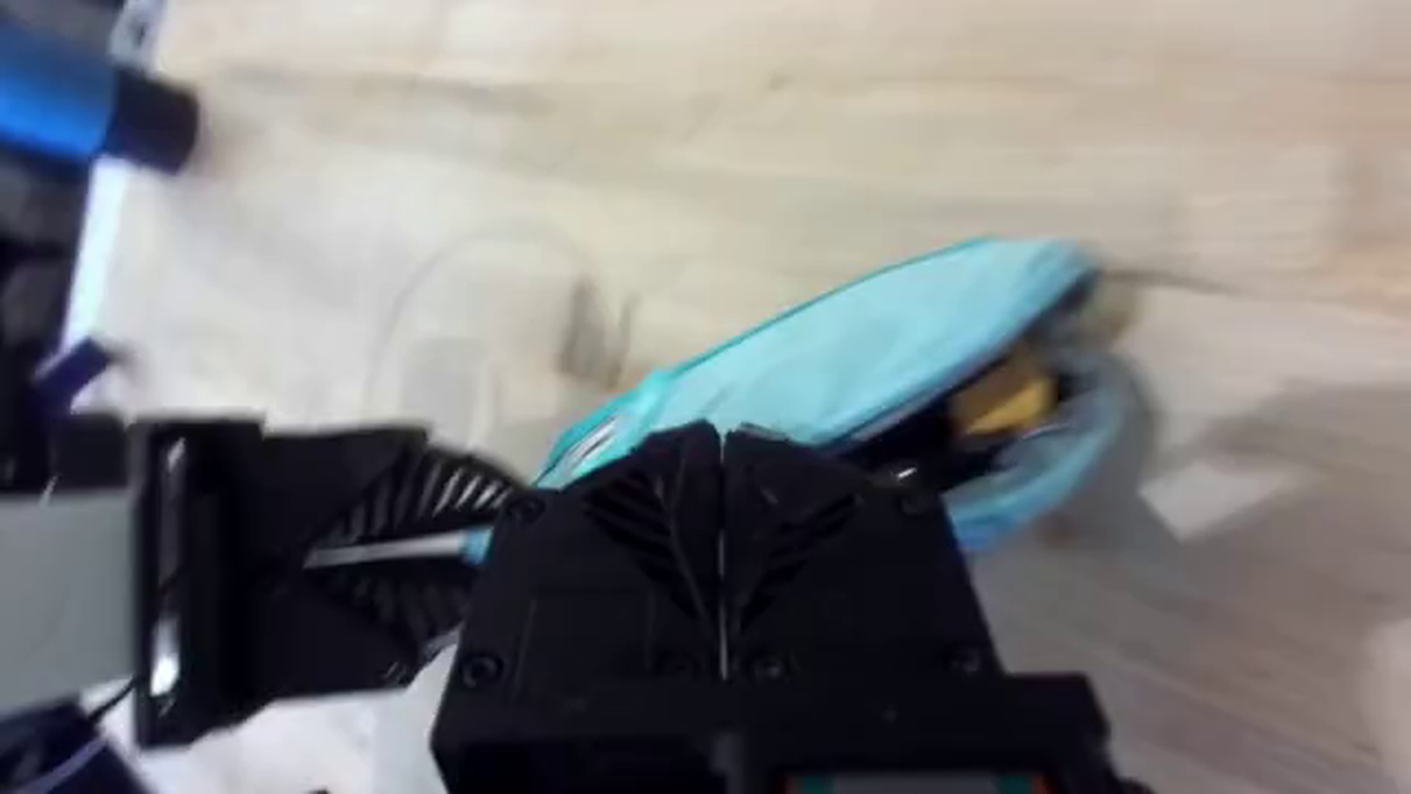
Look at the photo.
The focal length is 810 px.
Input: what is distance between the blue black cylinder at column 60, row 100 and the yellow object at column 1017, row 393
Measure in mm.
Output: 667
